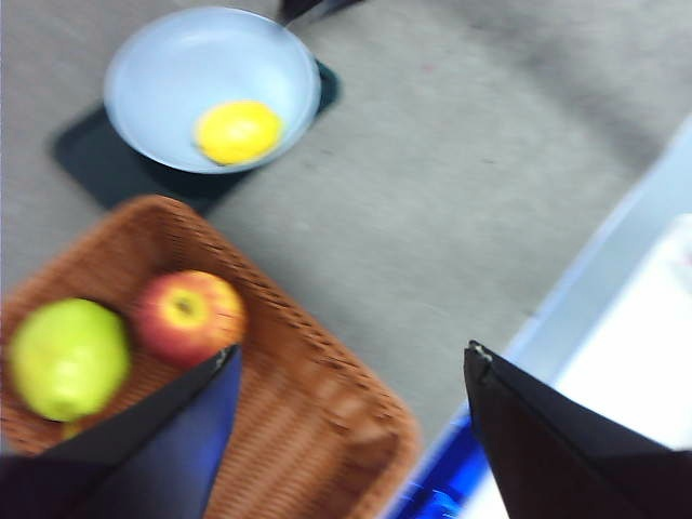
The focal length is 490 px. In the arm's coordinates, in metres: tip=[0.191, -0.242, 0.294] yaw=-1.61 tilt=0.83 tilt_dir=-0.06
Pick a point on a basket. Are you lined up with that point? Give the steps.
Basket: pixel (315, 431)
Going straight down, the gripper lands at: (346, 457)
Error right in the image: about -0.025 m
Error up in the image: about 0.019 m
Image right, in the arm's axes = (cos(yaw), sin(yaw)) = (cos(-1.61), sin(-1.61)) = (-0.039, -0.999)
Image up, in the arm's axes = (-sin(yaw), cos(yaw)) = (0.999, -0.039)
Move = error right * image right + error up * image up = -0.025 * (-0.039, -0.999) + 0.019 * (0.999, -0.039) = (0.020, 0.024) m
Target = tip + move = (0.191, -0.242) + (0.020, 0.024) = (0.211, -0.218) m
Distance to move = sqrt(0.020^2 + 0.024^2) = 0.031 m
Lined up (within 0.02 m)? 0.031 >= 0.02, so no
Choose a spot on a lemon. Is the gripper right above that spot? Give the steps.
Lemon: pixel (238, 130)
Going straight down, the gripper lands at: (346, 457)
Error right in the image: about -0.100 m
Error up in the image: about 0.269 m
Image right, in the arm's axes = (cos(yaw), sin(yaw)) = (cos(-1.61), sin(-1.61)) = (-0.039, -0.999)
Image up, in the arm's axes = (-sin(yaw), cos(yaw)) = (0.999, -0.039)
Move = error right * image right + error up * image up = -0.100 * (-0.039, -0.999) + 0.269 * (0.999, -0.039) = (0.273, 0.089) m
Target = tip + move = (0.191, -0.242) + (0.273, 0.089) = (0.464, -0.153) m
Distance to move = sqrt(0.273^2 + 0.089^2) = 0.287 m
Lined up (within 0.02 m)? 0.287 >= 0.02, so no
